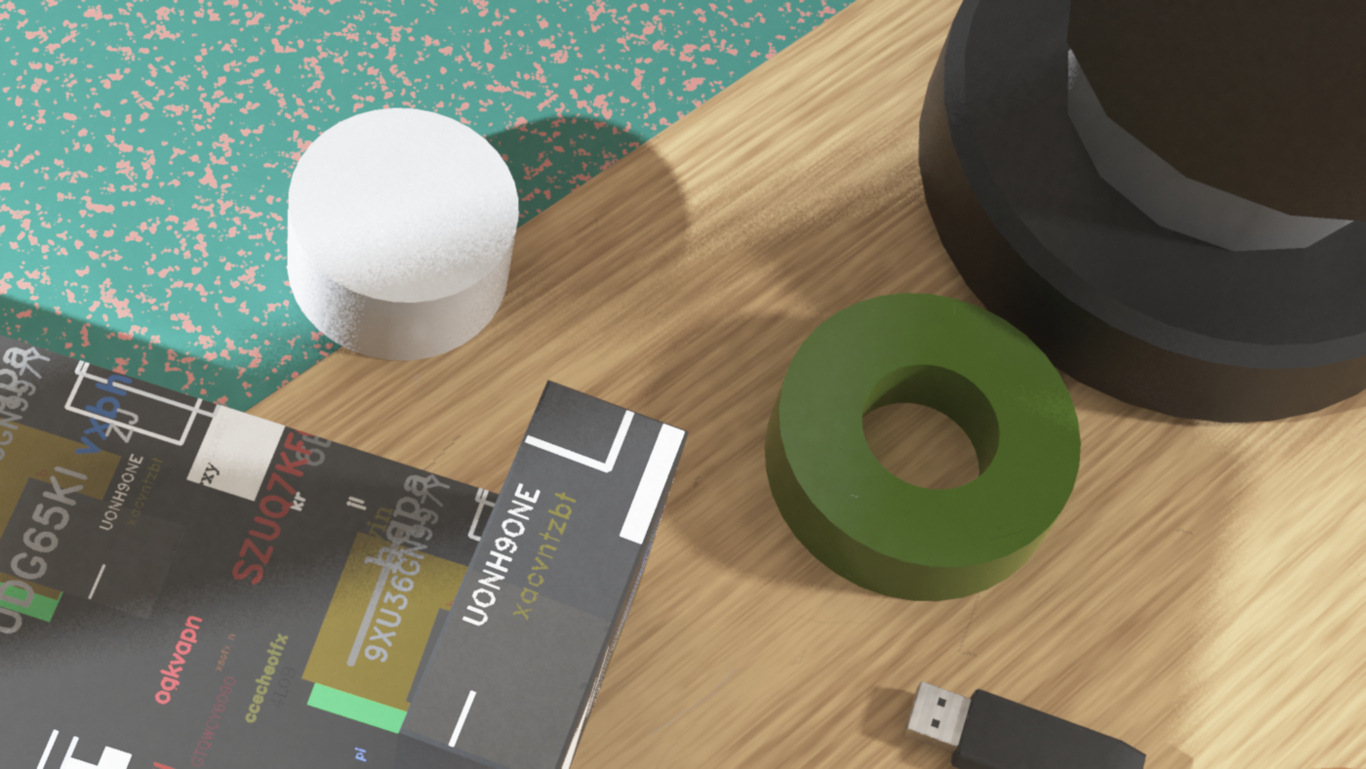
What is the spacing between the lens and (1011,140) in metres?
0.60

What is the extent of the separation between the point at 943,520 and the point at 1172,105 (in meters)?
0.10

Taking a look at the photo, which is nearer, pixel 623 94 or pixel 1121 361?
pixel 1121 361

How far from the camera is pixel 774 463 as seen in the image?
1.895 feet

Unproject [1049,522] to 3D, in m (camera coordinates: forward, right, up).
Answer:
(0.568, 0.082, -0.031)

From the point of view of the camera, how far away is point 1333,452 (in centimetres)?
61.0

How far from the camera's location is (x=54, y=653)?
517 millimetres

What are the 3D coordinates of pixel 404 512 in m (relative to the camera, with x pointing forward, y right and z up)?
(0.543, -0.060, -0.027)

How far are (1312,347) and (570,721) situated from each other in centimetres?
21.4

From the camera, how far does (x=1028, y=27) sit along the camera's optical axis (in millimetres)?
614

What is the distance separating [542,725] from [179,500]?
0.12 meters

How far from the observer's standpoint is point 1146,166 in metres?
0.58

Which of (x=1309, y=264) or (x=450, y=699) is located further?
(x=1309, y=264)

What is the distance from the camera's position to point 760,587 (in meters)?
0.57

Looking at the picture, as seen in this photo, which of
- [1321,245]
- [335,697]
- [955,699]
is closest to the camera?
[335,697]

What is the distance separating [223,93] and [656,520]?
0.18 meters

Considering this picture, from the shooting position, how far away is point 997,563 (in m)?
0.56

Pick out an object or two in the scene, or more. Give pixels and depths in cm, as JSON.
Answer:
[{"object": "cap", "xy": [400, 233], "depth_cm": 57.0}]
